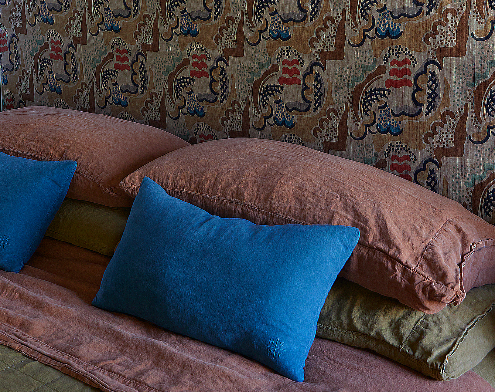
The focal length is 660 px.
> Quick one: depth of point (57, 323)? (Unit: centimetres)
138.7 cm.
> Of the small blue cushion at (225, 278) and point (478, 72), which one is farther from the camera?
Point (478, 72).
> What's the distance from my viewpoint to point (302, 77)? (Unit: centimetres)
183.6 cm.
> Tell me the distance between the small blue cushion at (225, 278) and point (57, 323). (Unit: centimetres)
38.4 cm.
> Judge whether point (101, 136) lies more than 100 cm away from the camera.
Yep.
